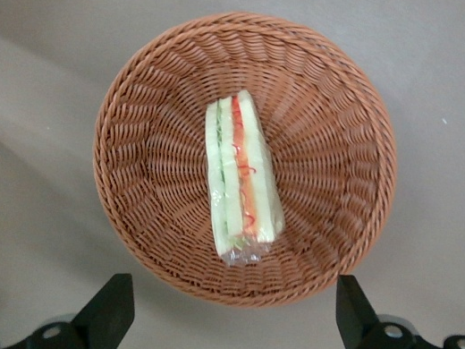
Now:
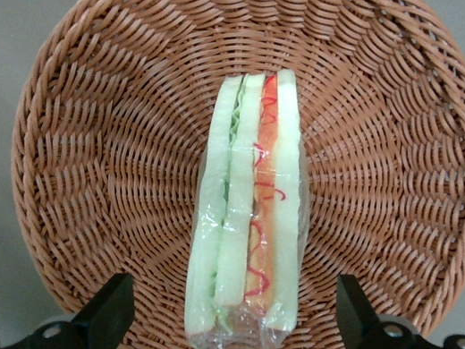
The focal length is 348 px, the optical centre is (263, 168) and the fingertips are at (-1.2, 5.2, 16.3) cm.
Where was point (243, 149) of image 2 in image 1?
[227, 149]
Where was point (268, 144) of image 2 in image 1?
[240, 142]
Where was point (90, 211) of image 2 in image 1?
[151, 211]
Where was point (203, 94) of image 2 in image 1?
[198, 118]
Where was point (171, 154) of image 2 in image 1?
[189, 161]
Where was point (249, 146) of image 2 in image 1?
[230, 146]
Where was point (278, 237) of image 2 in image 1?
[255, 194]
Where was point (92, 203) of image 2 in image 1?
[151, 206]
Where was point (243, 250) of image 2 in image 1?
[237, 206]
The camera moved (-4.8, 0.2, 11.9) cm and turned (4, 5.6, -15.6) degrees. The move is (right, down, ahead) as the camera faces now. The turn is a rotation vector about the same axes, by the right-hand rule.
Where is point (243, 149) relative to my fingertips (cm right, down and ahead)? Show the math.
Match in image 1: (227, 149)
Lens distortion: small
Without the rotation = (227, 149) rotated by (-4, -5.6, 15.6) degrees = (196, 159)
Disparity in x = 196 - 243 = -47 px
Pixels from centre = 196 - 263 = -67 px
Depth = (focal length · move right - pixels from centre · move ahead) / disparity = (348 · (-4.8) - (-67) · 11.9) / (-47) = (-1670.4 - (-797.3)) / (-47) = -873.1 / (-47) = 18.6 cm
Right of the camera = (x - centre x) · depth / focal length = (243 - 263) · 18.6 / 348 = -1.1 cm
Down from the camera = (y - centre y) · depth / focal length = (149 - 168) · 18.6 / 348 = -1.0 cm
From the fingertips = (right, down, depth) - fingertips = (-1.1, -1.0, 18.6) - (-1.2, 5.2, 16.3) = (0.1, -6.2, 2.3) cm
Is that point where the fingertips would close? no
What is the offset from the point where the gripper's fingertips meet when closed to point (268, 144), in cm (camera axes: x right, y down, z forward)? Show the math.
Match in image 1: (240, 142)
Lens distortion: small
Without the rotation = (240, 142) rotated by (-4, -5.6, 15.6) degrees = (211, 156)
Disparity in x = 211 - 268 = -57 px
Pixels from centre = 211 - 263 = -52 px
Depth = (focal length · move right - pixels from centre · move ahead) / disparity = (348 · (-4.8) - (-52) · 11.9) / (-57) = (-1670.4 - (-618.8)) / (-57) = -1051.6 / (-57) = 18.4 cm
Right of the camera = (x - centre x) · depth / focal length = (268 - 263) · 18.4 / 348 = 0.3 cm
Down from the camera = (y - centre y) · depth / focal length = (144 - 168) · 18.4 / 348 = -1.3 cm
From the fingertips = (right, down, depth) - fingertips = (0.3, -1.3, 18.4) - (-1.2, 5.2, 16.3) = (1.5, -6.5, 2.1) cm
Is that point where the fingertips would close? no
